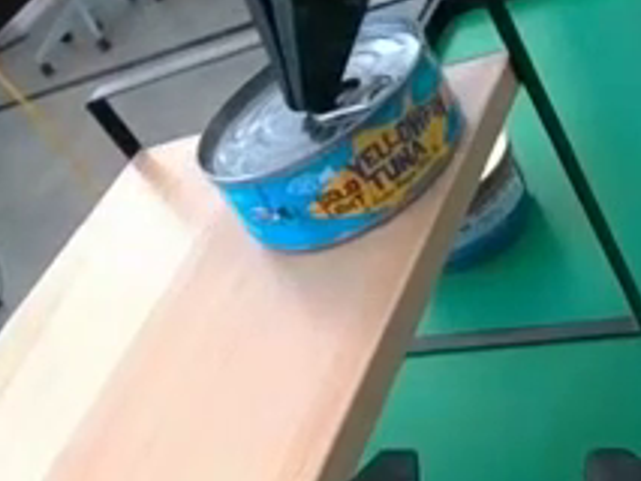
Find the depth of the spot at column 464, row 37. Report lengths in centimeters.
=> Depth: 74 cm.
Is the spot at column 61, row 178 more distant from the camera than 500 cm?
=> no
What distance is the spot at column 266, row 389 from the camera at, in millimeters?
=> Depth: 276 mm.
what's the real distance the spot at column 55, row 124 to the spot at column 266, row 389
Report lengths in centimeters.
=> Straight line: 407 cm.
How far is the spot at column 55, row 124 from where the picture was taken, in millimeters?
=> It's about 4176 mm away.
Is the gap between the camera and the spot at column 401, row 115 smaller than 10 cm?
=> no
